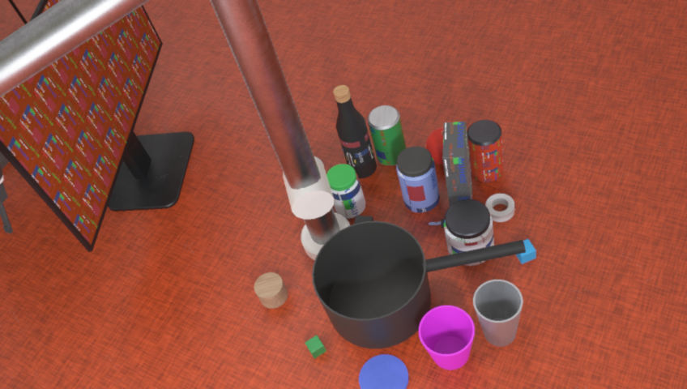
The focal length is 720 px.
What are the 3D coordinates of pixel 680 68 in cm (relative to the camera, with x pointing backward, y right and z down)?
(-153.4, 71.5, -26.7)

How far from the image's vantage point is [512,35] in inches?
66.80

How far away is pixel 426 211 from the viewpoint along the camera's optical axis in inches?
56.39

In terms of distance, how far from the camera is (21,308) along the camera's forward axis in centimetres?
149.9

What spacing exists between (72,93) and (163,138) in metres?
0.37

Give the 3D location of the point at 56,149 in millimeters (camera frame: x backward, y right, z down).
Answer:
(-1293, -513, -80)

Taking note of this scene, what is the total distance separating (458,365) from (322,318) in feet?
0.89

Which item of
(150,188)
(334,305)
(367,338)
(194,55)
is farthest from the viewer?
(194,55)

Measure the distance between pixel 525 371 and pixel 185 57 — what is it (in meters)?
1.19

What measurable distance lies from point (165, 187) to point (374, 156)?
0.47m

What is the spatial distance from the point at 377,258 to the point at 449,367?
0.870ft

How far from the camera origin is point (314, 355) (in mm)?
1288

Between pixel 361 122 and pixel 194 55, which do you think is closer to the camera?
pixel 361 122

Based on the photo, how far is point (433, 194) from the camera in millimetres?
1408

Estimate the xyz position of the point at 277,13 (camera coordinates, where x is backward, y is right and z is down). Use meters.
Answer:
(-1.926, -0.176, -0.482)

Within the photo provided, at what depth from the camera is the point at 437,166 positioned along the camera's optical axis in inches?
59.26

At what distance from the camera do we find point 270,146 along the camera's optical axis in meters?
1.64

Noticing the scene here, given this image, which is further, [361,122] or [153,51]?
[153,51]

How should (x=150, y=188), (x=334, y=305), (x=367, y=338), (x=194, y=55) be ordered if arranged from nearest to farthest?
(x=367, y=338)
(x=334, y=305)
(x=150, y=188)
(x=194, y=55)

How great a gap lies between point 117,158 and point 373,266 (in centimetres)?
58.0

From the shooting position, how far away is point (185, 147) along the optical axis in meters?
1.67

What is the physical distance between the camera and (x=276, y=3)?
6.406 feet

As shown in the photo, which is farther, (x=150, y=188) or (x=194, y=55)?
(x=194, y=55)
